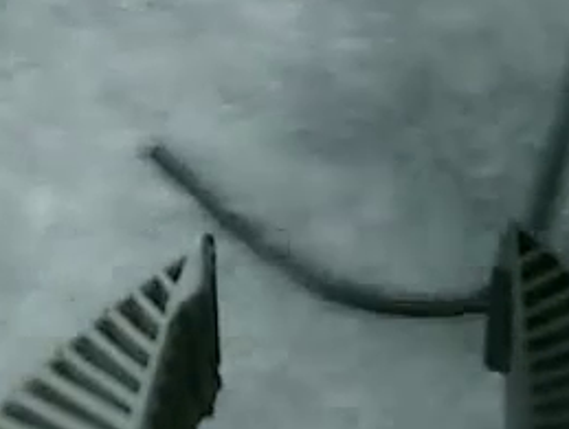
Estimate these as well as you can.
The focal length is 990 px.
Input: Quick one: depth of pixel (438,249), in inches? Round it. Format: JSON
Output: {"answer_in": 9}
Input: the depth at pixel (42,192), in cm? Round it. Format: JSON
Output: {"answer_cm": 23}
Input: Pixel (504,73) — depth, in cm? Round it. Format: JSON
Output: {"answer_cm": 23}
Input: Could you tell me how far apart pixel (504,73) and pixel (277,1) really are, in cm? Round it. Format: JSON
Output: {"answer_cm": 6}
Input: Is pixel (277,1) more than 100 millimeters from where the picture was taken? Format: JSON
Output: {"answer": true}
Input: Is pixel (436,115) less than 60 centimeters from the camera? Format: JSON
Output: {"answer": true}
